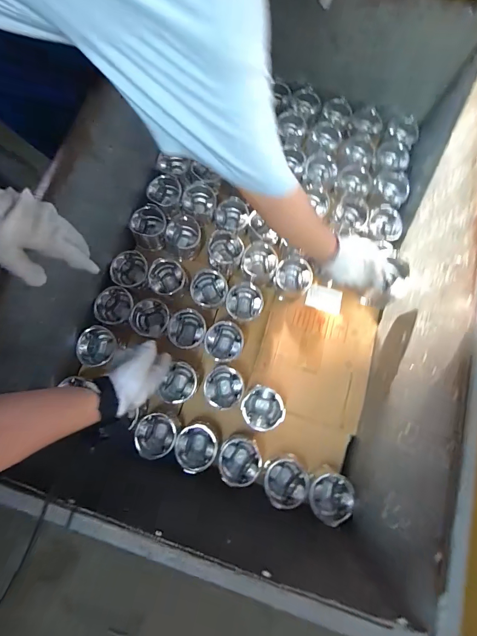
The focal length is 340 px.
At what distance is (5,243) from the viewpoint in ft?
1.250

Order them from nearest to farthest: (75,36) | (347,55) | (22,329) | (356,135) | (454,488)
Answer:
(75,36)
(454,488)
(22,329)
(347,55)
(356,135)

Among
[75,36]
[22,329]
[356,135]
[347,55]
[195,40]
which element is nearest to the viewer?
[195,40]

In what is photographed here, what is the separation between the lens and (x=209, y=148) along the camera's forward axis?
41.8 cm

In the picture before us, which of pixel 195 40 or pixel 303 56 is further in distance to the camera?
pixel 303 56

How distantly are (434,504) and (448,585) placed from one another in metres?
0.088

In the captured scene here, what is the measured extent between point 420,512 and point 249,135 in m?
0.580

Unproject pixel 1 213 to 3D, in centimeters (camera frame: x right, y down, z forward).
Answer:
(-27.1, -12.2, 36.6)

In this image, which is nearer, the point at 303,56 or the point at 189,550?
the point at 189,550

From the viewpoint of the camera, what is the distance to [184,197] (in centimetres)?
84.4

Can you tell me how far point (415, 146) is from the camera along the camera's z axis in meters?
0.908

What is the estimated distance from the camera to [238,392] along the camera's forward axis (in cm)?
80.2

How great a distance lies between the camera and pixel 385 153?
0.956 meters

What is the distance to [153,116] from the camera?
1.349 feet

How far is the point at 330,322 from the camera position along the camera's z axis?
0.872 meters

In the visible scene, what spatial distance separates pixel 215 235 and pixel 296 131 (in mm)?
414

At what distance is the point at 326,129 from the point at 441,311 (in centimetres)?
62.9

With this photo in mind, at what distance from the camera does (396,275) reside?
27.40 inches

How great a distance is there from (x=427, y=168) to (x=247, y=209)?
1.691 ft

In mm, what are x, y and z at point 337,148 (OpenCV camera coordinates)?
(282, -489, 907)

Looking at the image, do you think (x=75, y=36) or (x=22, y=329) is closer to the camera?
(x=75, y=36)

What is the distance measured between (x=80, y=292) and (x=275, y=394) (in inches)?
19.18

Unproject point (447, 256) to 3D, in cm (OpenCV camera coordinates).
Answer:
(37.4, -11.5, 59.8)
